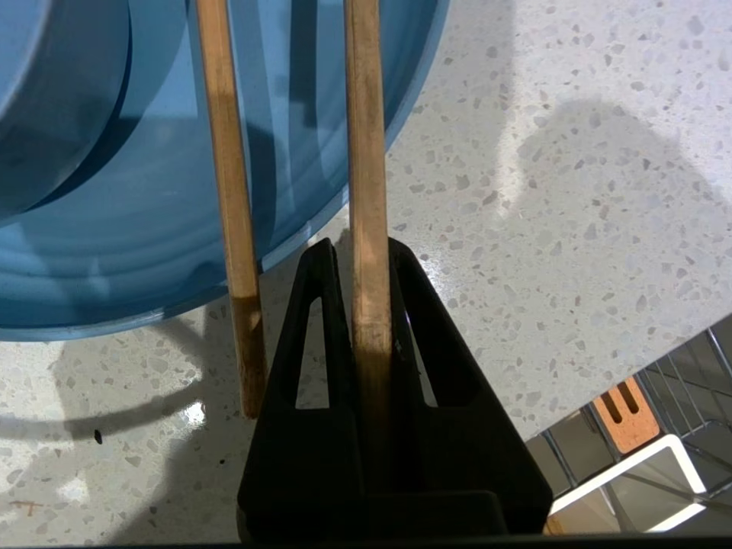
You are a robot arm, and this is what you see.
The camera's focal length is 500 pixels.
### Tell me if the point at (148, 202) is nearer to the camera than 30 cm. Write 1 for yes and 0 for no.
1

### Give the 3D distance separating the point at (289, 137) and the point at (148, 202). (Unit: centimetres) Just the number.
4.6

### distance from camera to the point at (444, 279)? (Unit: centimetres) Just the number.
16.6

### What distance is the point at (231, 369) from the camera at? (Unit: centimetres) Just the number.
15.4

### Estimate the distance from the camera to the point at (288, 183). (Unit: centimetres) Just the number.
14.5

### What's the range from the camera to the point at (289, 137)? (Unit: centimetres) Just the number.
14.7

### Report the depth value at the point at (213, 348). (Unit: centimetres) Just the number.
15.3

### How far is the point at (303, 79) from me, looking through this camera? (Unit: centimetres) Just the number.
14.6

